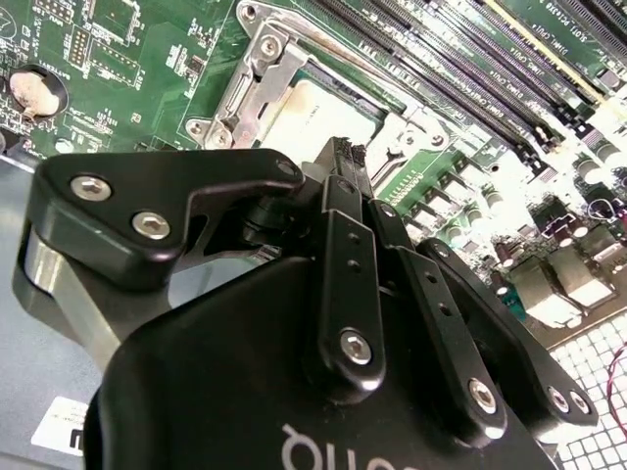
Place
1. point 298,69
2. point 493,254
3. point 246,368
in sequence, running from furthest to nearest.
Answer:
point 493,254 → point 298,69 → point 246,368

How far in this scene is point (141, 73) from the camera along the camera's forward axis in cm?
16.7

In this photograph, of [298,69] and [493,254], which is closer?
[298,69]

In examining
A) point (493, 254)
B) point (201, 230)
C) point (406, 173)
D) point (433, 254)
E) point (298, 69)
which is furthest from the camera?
point (493, 254)

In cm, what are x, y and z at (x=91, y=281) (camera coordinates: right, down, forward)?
(-4.1, 0.9, 7.2)

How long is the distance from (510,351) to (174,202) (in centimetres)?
9.1

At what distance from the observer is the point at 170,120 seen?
7.09 inches

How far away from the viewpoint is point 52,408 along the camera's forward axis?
139 millimetres

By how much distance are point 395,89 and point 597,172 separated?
0.099m

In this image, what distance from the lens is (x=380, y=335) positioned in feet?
0.242

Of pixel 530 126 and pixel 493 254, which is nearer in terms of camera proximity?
pixel 530 126

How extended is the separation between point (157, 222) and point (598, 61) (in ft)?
0.568

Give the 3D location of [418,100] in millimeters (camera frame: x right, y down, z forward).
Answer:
(45, -56, 164)

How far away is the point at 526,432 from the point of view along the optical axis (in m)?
0.081

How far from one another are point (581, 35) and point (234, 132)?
143 millimetres

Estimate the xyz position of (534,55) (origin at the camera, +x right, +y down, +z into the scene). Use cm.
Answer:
(8.6, -6.9, 14.8)

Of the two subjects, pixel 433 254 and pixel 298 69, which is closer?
pixel 433 254

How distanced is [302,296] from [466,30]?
124mm

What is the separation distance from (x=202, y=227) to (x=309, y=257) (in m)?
0.028

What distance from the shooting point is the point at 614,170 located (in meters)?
0.180

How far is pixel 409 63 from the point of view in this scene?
0.505ft

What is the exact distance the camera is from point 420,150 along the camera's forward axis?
0.179 metres

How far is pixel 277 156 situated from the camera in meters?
0.120
